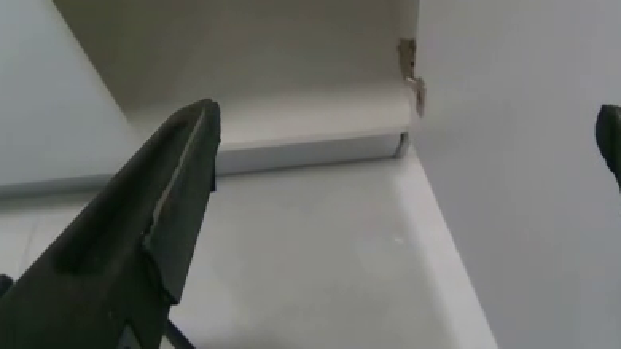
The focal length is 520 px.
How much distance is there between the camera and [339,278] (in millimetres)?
724

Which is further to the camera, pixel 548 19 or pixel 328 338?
pixel 328 338

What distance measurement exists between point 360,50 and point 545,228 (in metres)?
0.449

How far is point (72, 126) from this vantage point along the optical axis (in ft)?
2.169

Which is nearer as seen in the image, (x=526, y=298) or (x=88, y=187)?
(x=526, y=298)

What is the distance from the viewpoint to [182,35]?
0.809 metres

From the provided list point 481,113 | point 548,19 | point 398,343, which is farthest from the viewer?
point 398,343

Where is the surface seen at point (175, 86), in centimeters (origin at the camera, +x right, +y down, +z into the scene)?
(-19.0, -12.7, 76.7)

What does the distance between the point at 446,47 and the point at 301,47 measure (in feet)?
1.068

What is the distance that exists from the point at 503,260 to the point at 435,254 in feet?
0.755

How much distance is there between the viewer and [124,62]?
0.797 metres

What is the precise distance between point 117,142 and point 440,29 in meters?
0.432

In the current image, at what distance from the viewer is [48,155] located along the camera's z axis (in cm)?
71.5

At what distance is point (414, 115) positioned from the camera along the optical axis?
0.665 m

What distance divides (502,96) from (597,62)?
0.420 ft

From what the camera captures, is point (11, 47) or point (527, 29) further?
point (11, 47)

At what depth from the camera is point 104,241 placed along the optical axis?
0.089 meters

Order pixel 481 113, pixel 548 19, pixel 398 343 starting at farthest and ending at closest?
pixel 398 343, pixel 481 113, pixel 548 19

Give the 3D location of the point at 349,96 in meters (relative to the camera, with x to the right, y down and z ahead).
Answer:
(0.056, -0.110, 0.724)

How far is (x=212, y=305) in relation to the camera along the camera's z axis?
28.87 inches

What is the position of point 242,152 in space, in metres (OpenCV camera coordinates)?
(-0.096, -0.034, 0.781)

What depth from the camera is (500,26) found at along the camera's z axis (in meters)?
0.366

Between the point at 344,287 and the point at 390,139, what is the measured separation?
0.221 m
